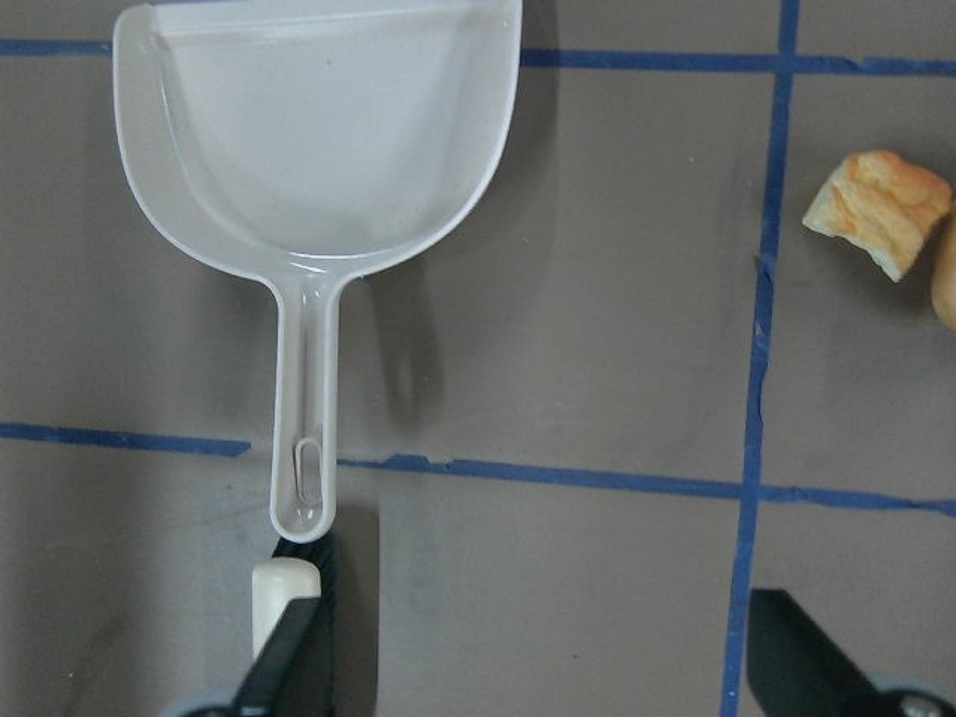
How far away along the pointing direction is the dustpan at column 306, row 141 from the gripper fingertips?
272 mm
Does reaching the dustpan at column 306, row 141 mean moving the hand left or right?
left
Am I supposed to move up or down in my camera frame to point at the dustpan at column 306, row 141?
up
